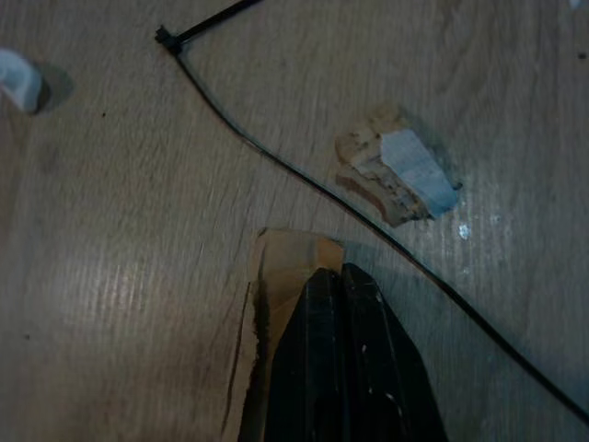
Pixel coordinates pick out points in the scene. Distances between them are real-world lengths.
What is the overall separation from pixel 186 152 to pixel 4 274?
80mm

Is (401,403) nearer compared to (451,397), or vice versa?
(401,403)

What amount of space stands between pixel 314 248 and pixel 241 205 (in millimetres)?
30

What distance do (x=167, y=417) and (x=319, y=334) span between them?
0.260 ft

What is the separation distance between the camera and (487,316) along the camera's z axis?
12.1 centimetres

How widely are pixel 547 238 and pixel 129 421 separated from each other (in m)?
0.149

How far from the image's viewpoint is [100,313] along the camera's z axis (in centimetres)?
13.1

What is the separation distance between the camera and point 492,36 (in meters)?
0.136

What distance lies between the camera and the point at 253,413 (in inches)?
4.60

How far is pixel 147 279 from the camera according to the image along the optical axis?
0.430 ft

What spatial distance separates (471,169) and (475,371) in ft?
0.215

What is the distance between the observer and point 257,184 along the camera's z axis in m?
0.134

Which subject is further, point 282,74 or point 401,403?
point 282,74

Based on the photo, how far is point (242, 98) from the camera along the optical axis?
0.463 feet

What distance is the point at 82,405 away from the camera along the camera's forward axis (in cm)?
12.7

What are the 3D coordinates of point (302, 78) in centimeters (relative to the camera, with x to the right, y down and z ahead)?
(0.0, -5.4, 14.0)

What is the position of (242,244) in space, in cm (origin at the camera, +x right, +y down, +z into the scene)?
(-2.0, 0.7, 12.9)

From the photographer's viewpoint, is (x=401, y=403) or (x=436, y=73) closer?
(x=401, y=403)

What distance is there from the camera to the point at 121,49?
0.495ft

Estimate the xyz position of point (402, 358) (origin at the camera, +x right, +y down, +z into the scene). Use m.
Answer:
(0.019, 0.025, 0.070)

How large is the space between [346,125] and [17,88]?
12.1 cm
